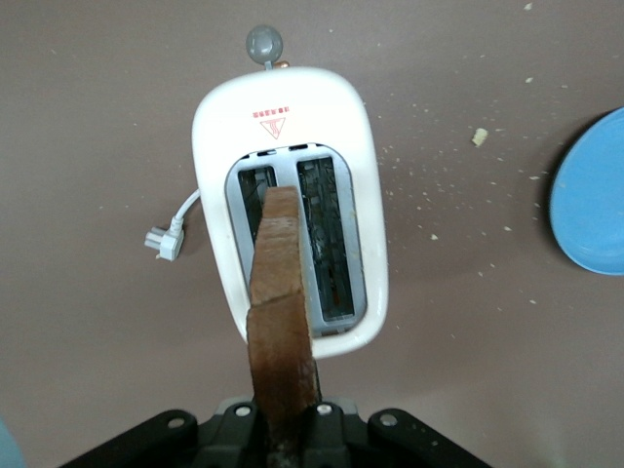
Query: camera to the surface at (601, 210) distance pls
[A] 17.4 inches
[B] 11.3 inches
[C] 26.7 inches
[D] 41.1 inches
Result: [A]
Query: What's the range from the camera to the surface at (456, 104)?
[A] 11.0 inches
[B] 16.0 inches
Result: [B]
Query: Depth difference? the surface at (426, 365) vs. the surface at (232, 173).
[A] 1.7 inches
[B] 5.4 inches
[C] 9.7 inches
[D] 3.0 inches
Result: [C]
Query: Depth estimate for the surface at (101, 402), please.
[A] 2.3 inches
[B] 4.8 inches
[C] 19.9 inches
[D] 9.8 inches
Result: [C]
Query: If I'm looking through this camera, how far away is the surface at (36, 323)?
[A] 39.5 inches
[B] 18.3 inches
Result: [B]
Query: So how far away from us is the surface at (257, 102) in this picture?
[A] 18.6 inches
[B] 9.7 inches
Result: [B]
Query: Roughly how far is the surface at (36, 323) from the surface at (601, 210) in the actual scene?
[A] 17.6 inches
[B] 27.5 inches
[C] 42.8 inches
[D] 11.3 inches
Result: [B]
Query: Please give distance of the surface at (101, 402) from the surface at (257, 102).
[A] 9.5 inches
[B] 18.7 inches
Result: [B]
